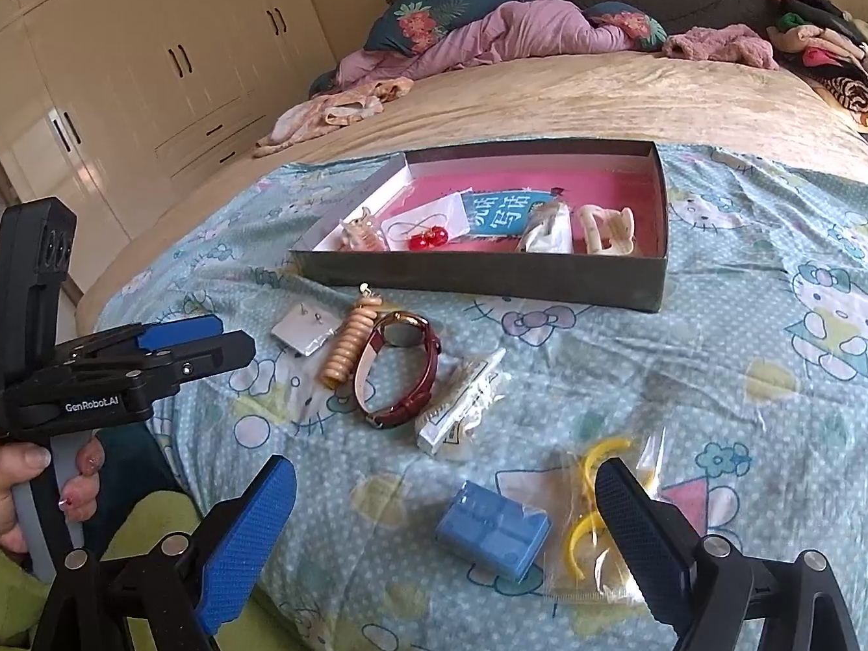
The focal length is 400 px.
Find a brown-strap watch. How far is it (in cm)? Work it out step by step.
Pixel: (400, 328)
Edges: (382, 428), (410, 312)
Size in pixels = √((410 - 382)² + (428 - 312)²) = 119 px
Physical size ≈ 7.4 cm
Depth = focal length × physical size / size in pixels = 400 × 7.4 / 119 = 24.9 cm
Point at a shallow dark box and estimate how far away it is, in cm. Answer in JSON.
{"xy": [570, 278], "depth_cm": 23.7}
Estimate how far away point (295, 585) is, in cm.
19.0
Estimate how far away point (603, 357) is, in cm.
21.9
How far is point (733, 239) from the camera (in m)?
0.251
